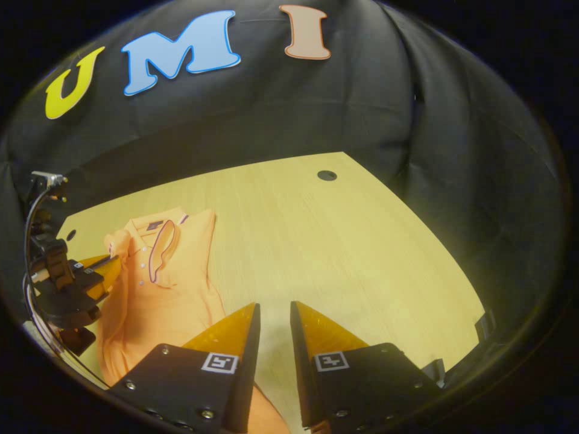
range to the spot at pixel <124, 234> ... 30.5 cm
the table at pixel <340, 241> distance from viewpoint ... 35.5 cm
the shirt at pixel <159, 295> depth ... 25.3 cm
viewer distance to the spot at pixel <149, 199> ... 47.2 cm
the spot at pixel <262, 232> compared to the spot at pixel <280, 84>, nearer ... The spot at pixel <262, 232>
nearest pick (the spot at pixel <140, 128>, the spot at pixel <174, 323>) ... The spot at pixel <174, 323>
